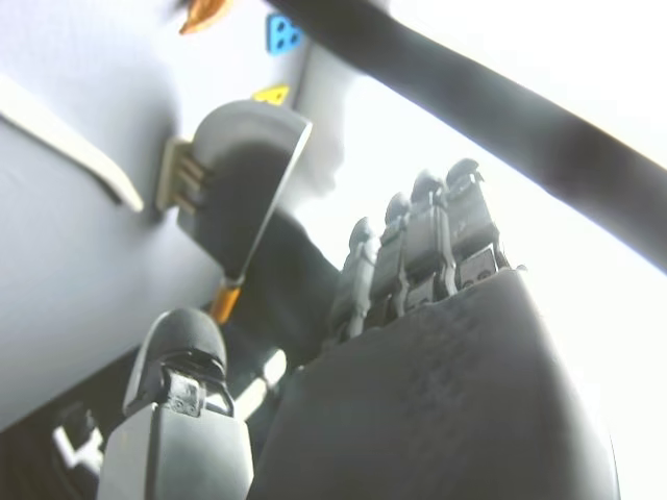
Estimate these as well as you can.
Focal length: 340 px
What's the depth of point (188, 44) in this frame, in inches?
I'd estimate 11.8 inches.
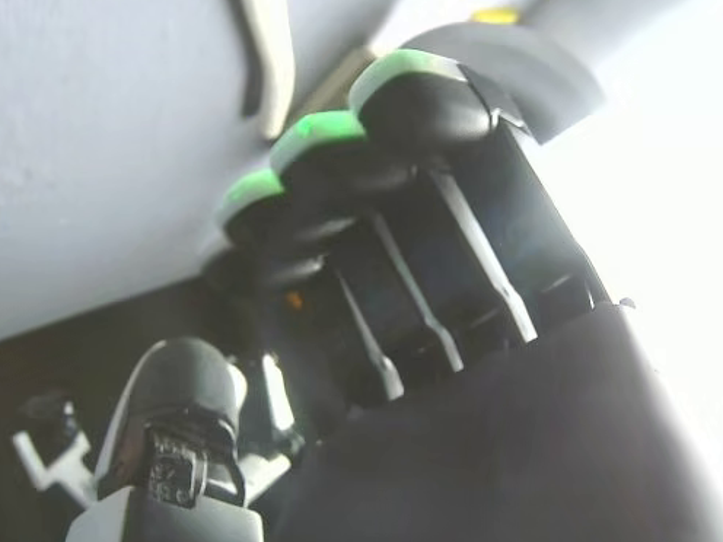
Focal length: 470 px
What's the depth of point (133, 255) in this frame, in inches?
I'd estimate 21.1 inches.
